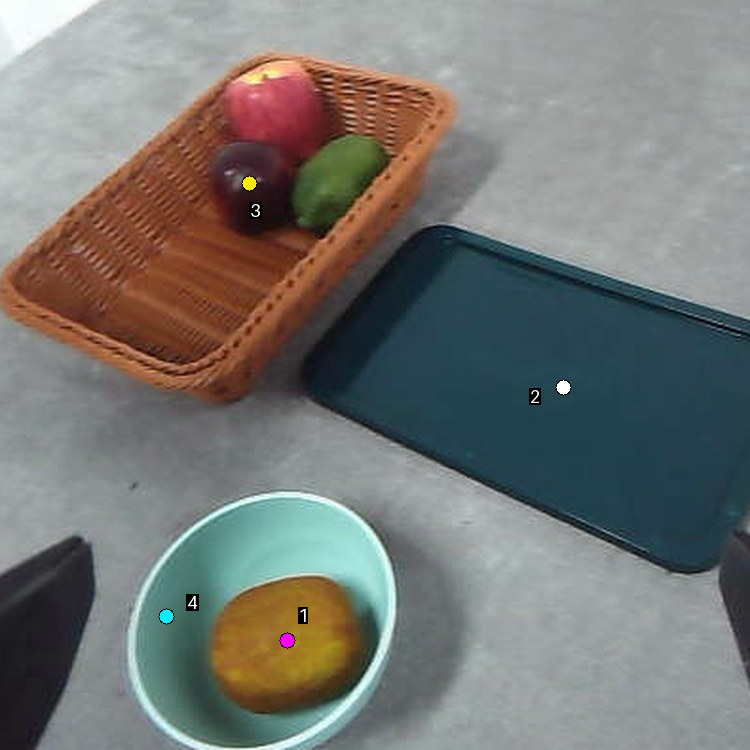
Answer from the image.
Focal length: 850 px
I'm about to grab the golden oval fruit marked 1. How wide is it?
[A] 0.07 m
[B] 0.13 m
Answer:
[A] 0.07 m
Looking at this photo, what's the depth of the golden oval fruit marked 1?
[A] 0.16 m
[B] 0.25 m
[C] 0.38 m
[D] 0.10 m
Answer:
[C] 0.38 m
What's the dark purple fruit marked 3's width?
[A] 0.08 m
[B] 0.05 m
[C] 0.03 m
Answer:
[B] 0.05 m
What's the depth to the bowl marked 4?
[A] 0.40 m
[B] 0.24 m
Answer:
[A] 0.40 m
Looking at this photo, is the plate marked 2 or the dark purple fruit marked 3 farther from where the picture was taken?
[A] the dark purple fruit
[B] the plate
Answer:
[A] the dark purple fruit
